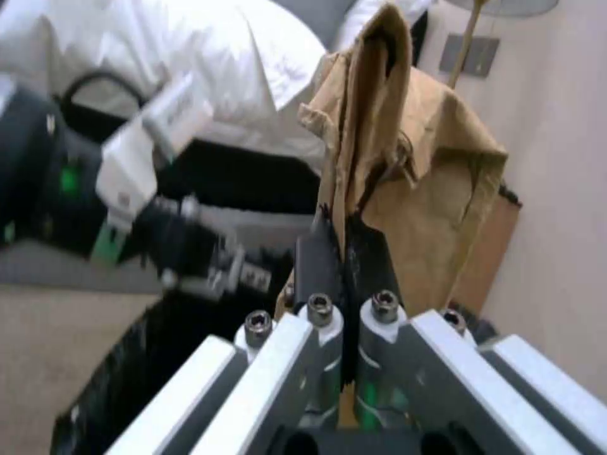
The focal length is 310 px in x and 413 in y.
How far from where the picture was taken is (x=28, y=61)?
51.4cm

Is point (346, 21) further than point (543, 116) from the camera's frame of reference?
Yes

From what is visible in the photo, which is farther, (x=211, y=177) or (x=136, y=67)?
(x=211, y=177)

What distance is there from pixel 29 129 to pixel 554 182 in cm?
105.2

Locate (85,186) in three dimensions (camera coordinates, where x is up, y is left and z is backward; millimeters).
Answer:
(16, 116, -164)

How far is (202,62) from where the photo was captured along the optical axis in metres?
0.681

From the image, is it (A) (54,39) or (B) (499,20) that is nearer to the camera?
(A) (54,39)

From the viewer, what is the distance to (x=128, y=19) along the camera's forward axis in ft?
1.928

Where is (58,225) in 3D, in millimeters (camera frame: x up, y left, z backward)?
(1, 131, -165)

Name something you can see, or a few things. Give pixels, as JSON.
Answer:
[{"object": "paper", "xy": [411, 171]}]

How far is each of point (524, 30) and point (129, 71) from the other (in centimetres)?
106.3

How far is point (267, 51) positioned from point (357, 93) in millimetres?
678

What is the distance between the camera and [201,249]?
194 mm

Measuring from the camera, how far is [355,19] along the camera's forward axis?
1.037 metres

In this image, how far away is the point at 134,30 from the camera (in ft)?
1.954

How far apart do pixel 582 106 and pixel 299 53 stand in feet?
2.403

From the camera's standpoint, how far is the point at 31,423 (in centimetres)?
46.8

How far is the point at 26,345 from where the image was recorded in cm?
55.7
